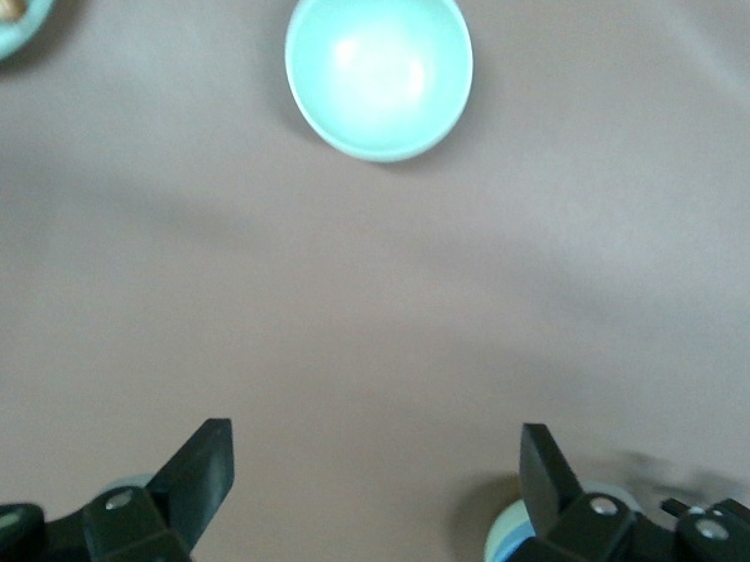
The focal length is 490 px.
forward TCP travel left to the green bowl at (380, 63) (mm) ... 252
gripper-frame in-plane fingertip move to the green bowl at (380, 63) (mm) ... 12 to the left, 204 up
